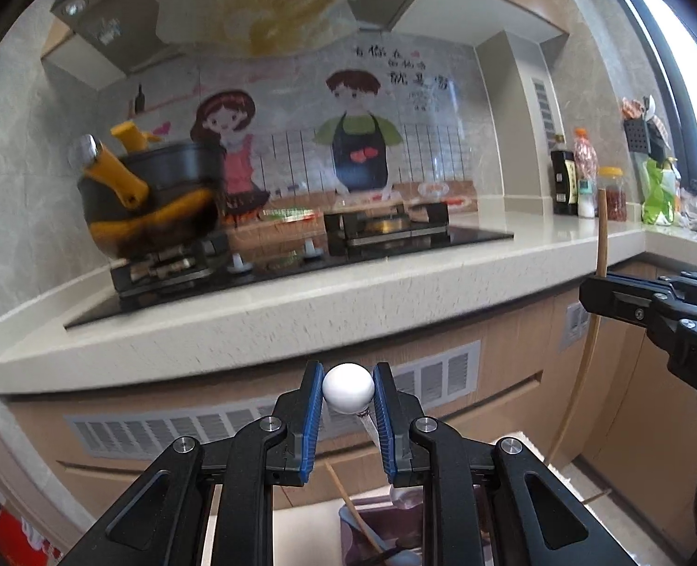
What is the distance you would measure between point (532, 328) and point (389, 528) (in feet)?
1.068

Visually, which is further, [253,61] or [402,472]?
[253,61]

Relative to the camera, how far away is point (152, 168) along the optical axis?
12.64 inches

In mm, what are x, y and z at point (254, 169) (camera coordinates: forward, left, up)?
(727, 262, 320)

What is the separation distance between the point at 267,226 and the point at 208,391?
0.579m

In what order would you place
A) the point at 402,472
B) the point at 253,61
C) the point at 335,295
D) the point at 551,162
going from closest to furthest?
the point at 402,472
the point at 335,295
the point at 253,61
the point at 551,162

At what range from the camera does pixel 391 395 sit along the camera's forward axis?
0.313 ft

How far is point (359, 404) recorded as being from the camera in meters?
0.107

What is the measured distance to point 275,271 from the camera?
338 millimetres

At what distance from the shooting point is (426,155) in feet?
2.707

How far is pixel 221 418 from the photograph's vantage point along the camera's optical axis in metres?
0.268

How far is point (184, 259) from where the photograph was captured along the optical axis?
0.466 m

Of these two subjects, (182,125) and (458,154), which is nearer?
(182,125)

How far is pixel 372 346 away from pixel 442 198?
73.2 centimetres

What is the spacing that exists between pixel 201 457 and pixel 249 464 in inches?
0.73

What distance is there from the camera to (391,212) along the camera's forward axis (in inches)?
22.33

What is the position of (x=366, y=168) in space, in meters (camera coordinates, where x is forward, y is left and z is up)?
(0.799, -0.054, 0.338)

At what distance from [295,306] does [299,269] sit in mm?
101

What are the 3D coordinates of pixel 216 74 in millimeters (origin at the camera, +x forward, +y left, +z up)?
(619, 390, 629)

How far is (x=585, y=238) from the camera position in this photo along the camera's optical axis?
1.026 ft

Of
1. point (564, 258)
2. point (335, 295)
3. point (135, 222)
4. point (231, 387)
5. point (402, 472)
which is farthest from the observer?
point (135, 222)

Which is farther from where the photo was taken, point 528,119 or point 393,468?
point 528,119

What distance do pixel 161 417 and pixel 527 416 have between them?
1.860 feet
